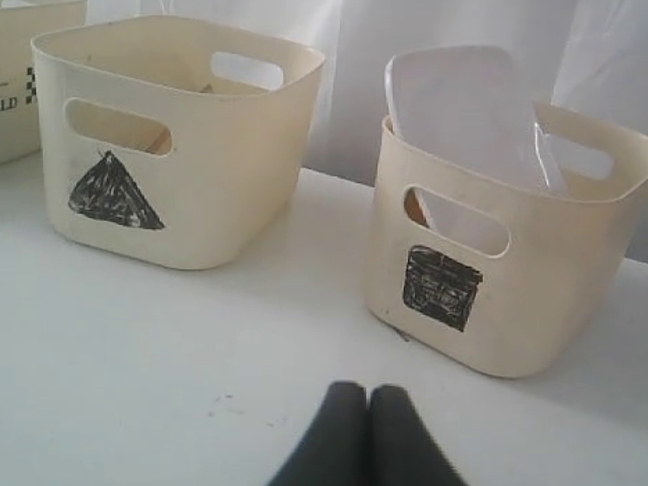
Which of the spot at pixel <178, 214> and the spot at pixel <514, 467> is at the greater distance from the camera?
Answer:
The spot at pixel <178, 214>.
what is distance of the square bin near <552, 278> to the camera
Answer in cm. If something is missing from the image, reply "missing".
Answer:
41.8 cm.
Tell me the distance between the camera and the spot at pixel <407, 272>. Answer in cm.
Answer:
47.1 cm.
